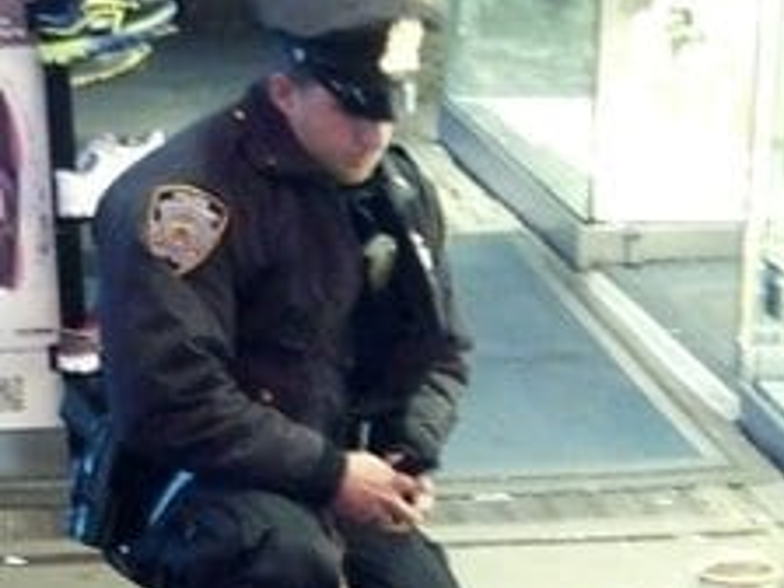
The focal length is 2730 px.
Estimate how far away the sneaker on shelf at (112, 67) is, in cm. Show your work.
Endpoints: (69, 75), (154, 50)
Real span: about 17.0 cm
Span in pixels = sqrt((154 - 69)^2 + (75 - 50)^2) = 89 px
Distance = focal length * real span / span in pixels = 2730 * 17.0 / 89 = 521.5 cm
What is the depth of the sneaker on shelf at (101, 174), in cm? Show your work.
Endpoints: (153, 130), (67, 220)
Real span: about 24.2 cm
Span in pixels = sqrt((153 - 67)^2 + (220 - 130)^2) = 124 px
Distance = focal length * real span / span in pixels = 2730 * 24.2 / 124 = 532.8 cm
